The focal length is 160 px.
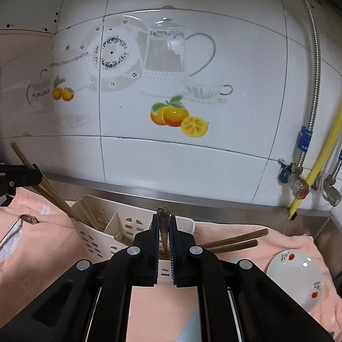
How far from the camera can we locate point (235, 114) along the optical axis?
0.25 meters

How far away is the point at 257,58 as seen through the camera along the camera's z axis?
19.3 cm

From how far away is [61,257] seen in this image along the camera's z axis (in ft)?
0.85

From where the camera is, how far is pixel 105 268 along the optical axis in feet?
0.22

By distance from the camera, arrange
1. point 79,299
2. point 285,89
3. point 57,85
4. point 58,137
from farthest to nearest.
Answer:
point 58,137 → point 57,85 → point 285,89 → point 79,299

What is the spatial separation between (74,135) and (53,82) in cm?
13.7

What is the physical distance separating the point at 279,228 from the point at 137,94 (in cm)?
42.8

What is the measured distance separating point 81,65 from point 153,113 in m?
0.18

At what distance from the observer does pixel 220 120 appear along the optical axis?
25.5 centimetres

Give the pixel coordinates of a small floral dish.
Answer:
[293, 273]

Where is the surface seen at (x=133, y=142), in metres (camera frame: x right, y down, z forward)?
(-0.069, -0.053, 0.293)

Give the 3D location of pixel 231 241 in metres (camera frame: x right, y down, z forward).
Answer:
(0.069, 0.080, 0.162)

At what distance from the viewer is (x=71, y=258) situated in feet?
0.88

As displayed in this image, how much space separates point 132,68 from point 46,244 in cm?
42.3

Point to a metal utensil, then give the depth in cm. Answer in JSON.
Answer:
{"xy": [29, 219], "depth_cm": 29.3}

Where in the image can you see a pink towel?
[31, 252]

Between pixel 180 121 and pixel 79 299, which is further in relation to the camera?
pixel 180 121

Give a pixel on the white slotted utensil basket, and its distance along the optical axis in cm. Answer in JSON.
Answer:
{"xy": [99, 234], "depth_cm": 19.7}

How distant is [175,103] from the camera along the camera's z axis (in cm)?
25.2

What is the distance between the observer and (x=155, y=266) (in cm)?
6.8

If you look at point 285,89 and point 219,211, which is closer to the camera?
point 285,89
